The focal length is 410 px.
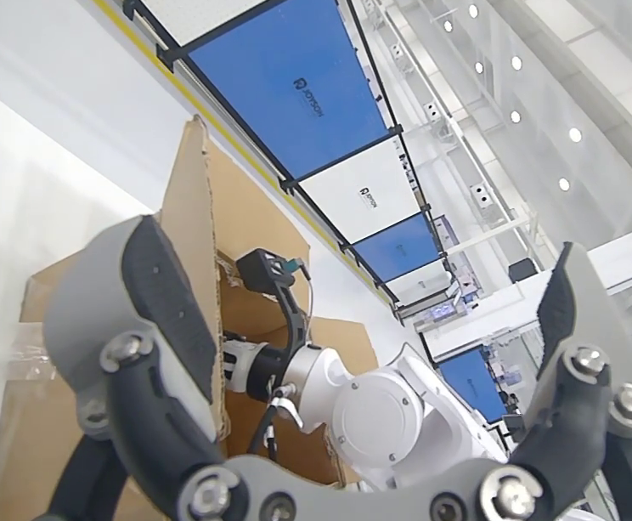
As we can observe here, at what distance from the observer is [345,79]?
2.729 metres

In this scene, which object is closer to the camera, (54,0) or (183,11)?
(54,0)

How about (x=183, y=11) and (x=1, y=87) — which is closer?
(x=1, y=87)

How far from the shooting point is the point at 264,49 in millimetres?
2429

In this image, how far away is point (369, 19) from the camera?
973.5 cm

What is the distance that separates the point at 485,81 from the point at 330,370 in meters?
11.139

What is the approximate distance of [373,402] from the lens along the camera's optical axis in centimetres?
34.3

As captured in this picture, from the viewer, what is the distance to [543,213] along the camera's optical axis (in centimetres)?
862.8

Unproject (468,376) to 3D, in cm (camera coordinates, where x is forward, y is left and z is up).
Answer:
(724.4, -275.9, -212.1)

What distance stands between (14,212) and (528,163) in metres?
10.362

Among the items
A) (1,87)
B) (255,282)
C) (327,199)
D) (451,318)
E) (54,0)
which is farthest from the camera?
(451,318)

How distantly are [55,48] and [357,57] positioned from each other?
5.675ft

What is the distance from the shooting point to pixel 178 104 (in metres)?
2.330

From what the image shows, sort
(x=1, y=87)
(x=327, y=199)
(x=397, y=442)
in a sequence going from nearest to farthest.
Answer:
(x=397, y=442)
(x=1, y=87)
(x=327, y=199)

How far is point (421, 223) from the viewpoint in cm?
458.2

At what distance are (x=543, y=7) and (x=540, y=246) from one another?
16.967 ft

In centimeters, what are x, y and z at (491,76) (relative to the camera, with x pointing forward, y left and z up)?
(941.4, -438.3, 460.8)

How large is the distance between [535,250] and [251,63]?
8.014 metres

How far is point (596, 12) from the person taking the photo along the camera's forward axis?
726.4 centimetres

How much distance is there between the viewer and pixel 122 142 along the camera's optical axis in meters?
1.749

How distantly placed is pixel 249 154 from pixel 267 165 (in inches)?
10.89

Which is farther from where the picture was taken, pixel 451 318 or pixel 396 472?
pixel 451 318

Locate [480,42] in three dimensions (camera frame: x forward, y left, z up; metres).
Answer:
(9.361, -4.101, 5.472)
